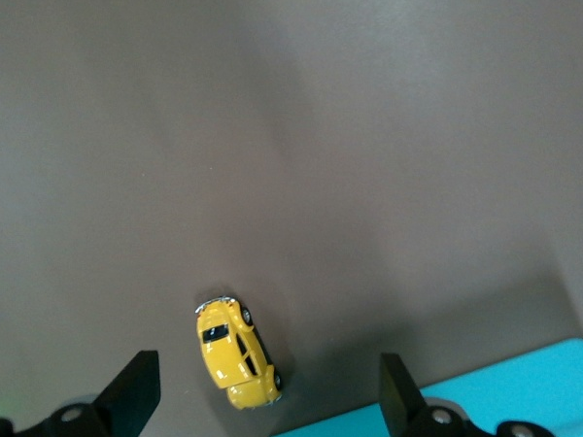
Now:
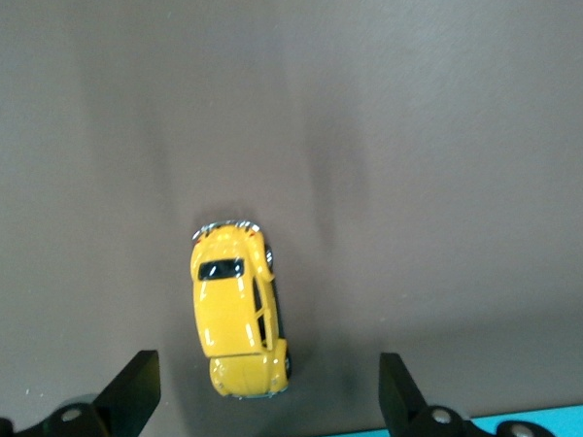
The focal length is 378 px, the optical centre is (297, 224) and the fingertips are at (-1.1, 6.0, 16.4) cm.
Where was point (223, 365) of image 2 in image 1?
[236, 390]
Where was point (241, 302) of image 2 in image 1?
[232, 351]
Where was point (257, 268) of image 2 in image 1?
[238, 326]
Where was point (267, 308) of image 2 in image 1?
[251, 350]
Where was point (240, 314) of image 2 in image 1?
[233, 358]
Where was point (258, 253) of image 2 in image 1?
[237, 316]
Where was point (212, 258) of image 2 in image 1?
[209, 327]
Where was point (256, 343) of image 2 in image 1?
[248, 374]
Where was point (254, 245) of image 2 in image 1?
[233, 311]
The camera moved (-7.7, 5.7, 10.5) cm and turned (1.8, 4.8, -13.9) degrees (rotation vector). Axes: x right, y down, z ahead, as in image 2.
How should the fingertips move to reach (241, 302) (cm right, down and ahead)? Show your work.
Match in image 1: (232, 351)
Lens distortion: small
With the camera's turn undone = (232, 351) rotated by (-1.8, -4.8, 13.9) degrees = (167, 343)
Disparity in x = 167 - 241 = -74 px
Pixels from centre = 167 - 297 = -130 px
Depth = (focal length * move right - pixels from centre * move ahead) / disparity = (378 * (-7.7) - (-130) * 10.5) / (-74) = (-2910.6 - (-1365)) / (-74) = -1545.6 / (-74) = 20.9 cm
Right of the camera = (x - centre x) * depth / focal length = (241 - 297) * 20.9 / 378 = -3.1 cm
Down from the camera = (y - centre y) * depth / focal length = (302 - 224) * 20.9 / 378 = 4.3 cm
From the fingertips = (right, down, depth) - fingertips = (-3.1, 4.3, 20.9) - (-1.1, 6.0, 16.4) = (-2.0, -1.7, 4.5) cm
Would closing now pinch that exact spot? no
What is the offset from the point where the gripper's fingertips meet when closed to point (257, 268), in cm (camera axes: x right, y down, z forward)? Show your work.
Match in image 1: (238, 326)
Lens distortion: small
With the camera's turn undone = (238, 326) rotated by (-1.8, -4.8, 13.9) degrees = (180, 319)
Disparity in x = 180 - 257 = -77 px
Pixels from centre = 180 - 297 = -117 px
Depth = (focal length * move right - pixels from centre * move ahead) / disparity = (378 * (-7.7) - (-117) * 10.5) / (-77) = (-2910.6 - (-1228.5)) / (-77) = -1682.1 / (-77) = 21.8 cm
Right of the camera = (x - centre x) * depth / focal length = (257 - 297) * 21.8 / 378 = -2.3 cm
Down from the camera = (y - centre y) * depth / focal length = (268 - 224) * 21.8 / 378 = 2.5 cm
From the fingertips = (right, down, depth) - fingertips = (-2.3, 2.5, 21.8) - (-1.1, 6.0, 16.4) = (-1.2, -3.5, 5.4) cm
Would closing now pinch that exact spot? no
